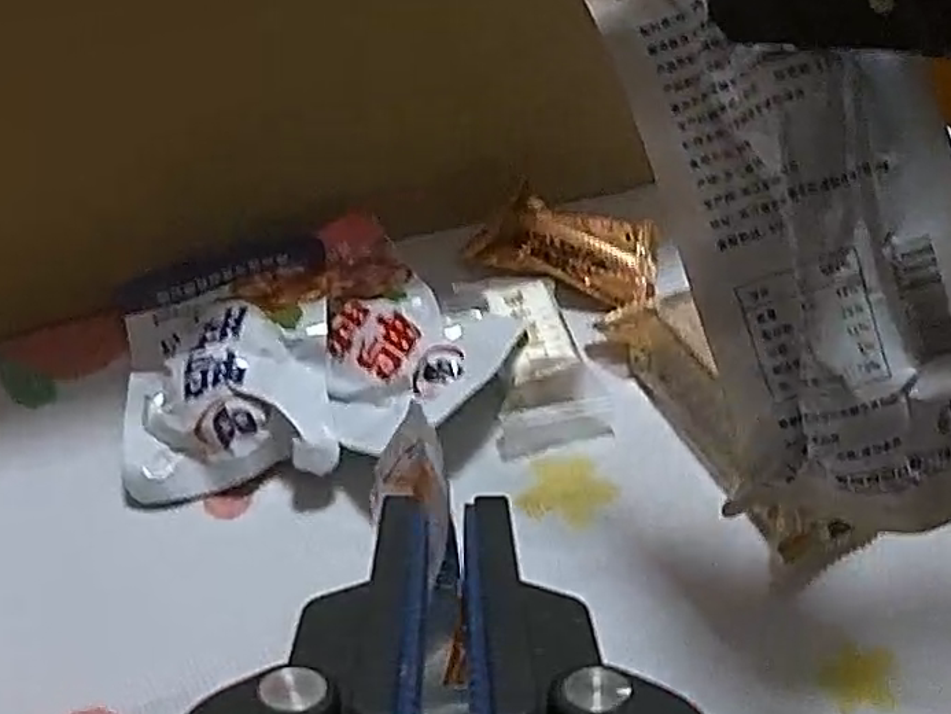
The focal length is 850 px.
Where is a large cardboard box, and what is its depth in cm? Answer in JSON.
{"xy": [110, 59], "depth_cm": 20.0}
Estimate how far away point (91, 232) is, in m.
0.232
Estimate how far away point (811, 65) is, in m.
0.156
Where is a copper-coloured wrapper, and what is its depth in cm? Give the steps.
Pixel: (605, 257)
Opposite edges: (486, 227), (654, 270)
Size in pixels = sqrt((654 - 486)^2 + (270 - 227)^2) = 173 px
Actual size: about 5.7 cm
Depth = focal length * actual size / size in pixels = 850 * 5.7 / 173 = 28.0 cm
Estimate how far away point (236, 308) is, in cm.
23.0
